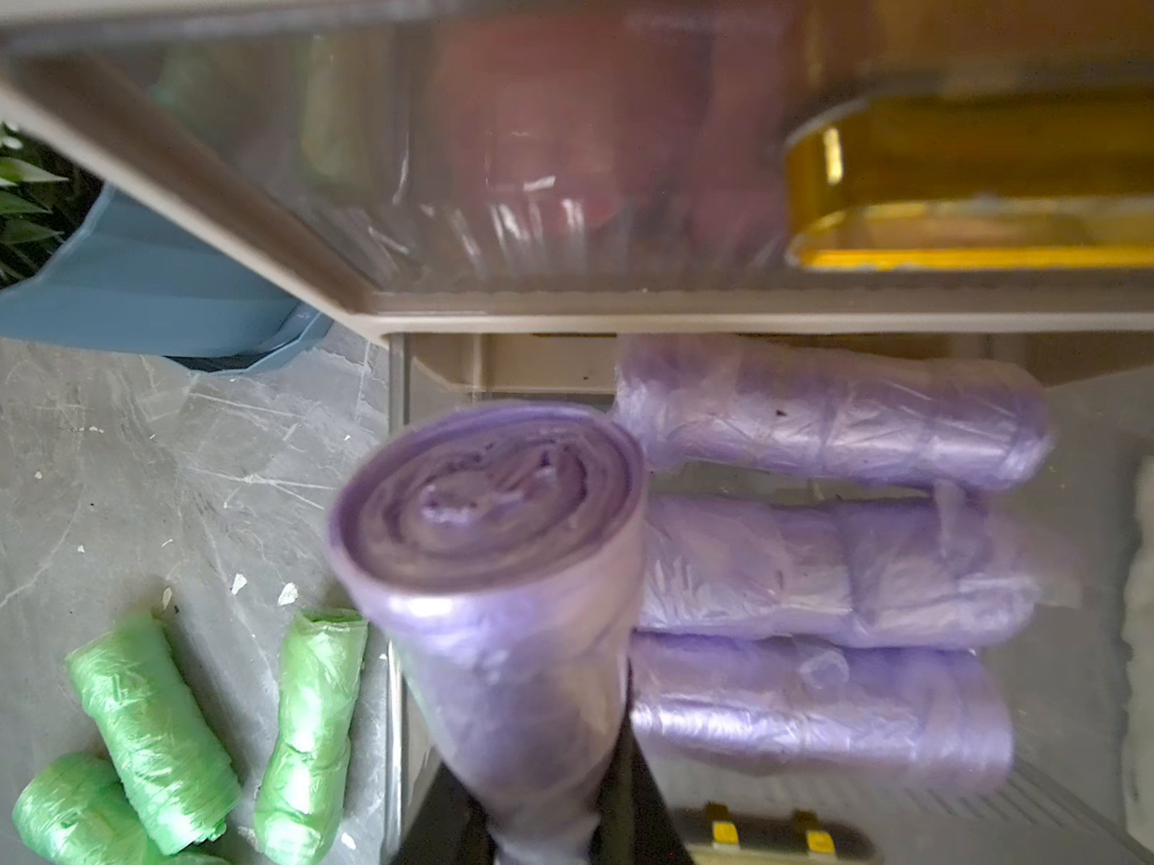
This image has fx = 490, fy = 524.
To pan the camera from the lilac roll located at <804, 412> toward the green roll located at <299, 803>, which way should it not turn, left or right?
A: left B: right
B: right
On a mirror-reversed display of this view, which side of the lilac roll located at <804, 412> would the green roll located at <299, 803> show up on, left or right?
A: left B: right
B: right
With depth measured from the camera, does `depth(the lilac roll located at <804, 412>) < depth(the green roll located at <299, 803>)` hold?
A: yes B: no
A: yes
